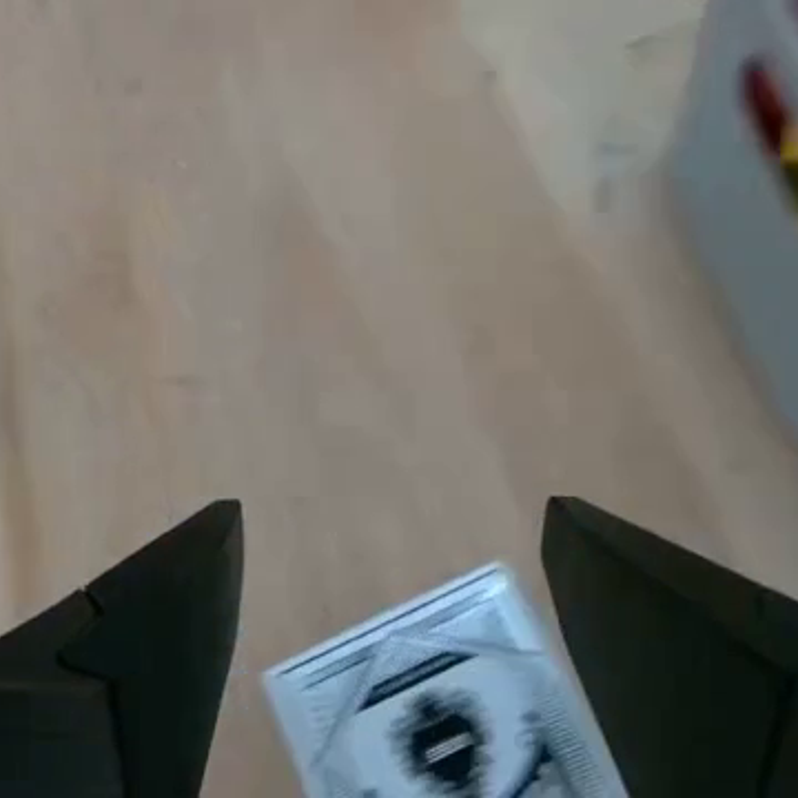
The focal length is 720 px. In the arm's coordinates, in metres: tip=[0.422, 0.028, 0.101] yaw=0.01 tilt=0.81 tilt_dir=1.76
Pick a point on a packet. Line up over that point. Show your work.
Packet: pixel (442, 699)
Spot straight below the gripper: (421, 605)
Offset right in the picture: about 0.004 m
Offset up in the picture: about -0.022 m
Picture right, in the arm's axes = (cos(yaw), sin(yaw)) = (cos(0.01), sin(0.01)) = (1.000, 0.010)
Picture up, in the arm's axes = (-sin(yaw), cos(yaw)) = (-0.010, 1.000)
Move = offset right * picture right + offset up * picture up = 0.004 * (1.000, 0.010) + (-0.022) * (-0.010, 1.000) = (0.004, -0.022) m
Goal = tip + move = (0.422, 0.028) + (0.004, -0.022) = (0.426, 0.006) m
Length of the move = sqrt(0.004^2 + (-0.022)^2) = 0.022 m
Lined up to begin with (within 0.02 m)? 0.022 >= 0.02, so no
